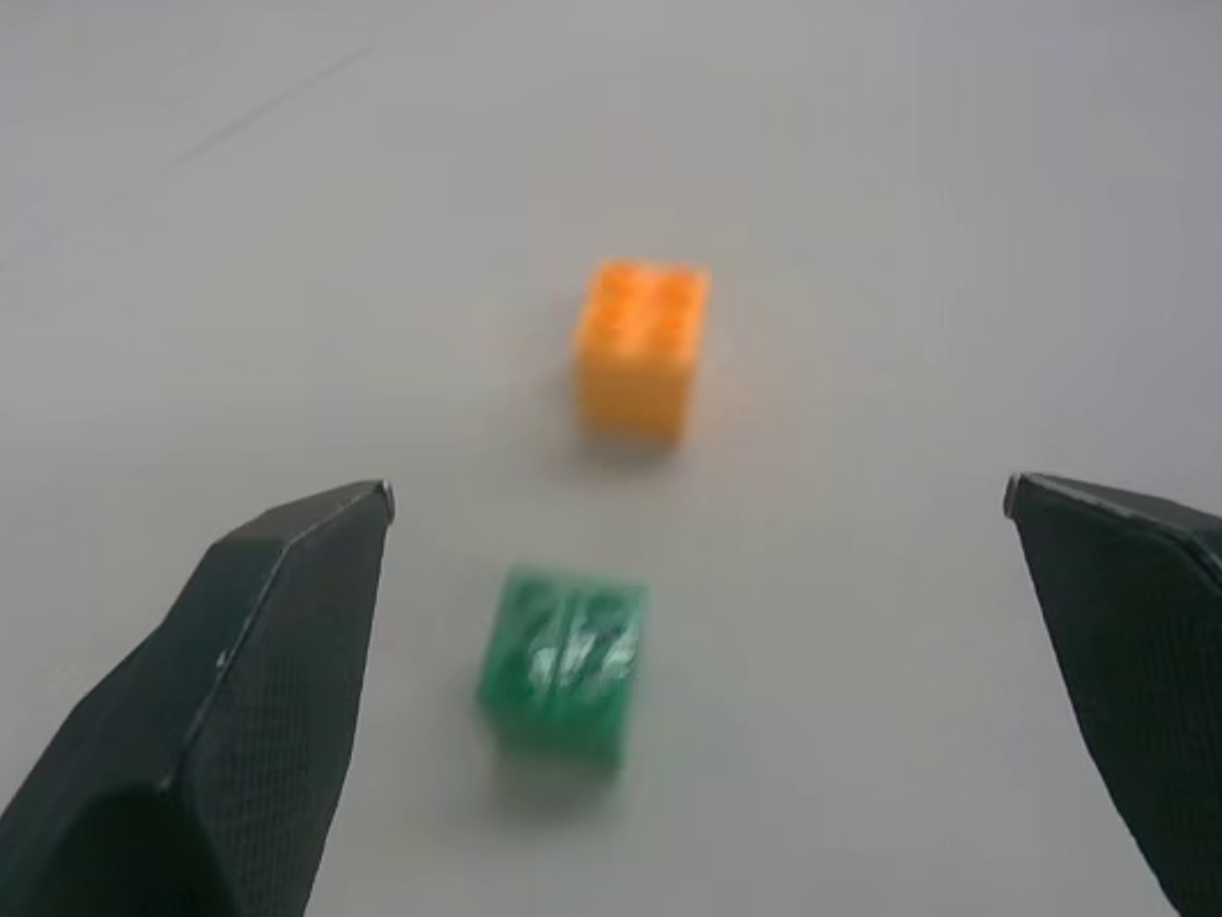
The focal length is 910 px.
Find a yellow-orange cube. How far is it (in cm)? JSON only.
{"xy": [644, 345], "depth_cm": 22.8}
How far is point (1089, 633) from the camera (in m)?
0.08
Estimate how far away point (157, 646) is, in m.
0.06
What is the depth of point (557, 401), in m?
0.25
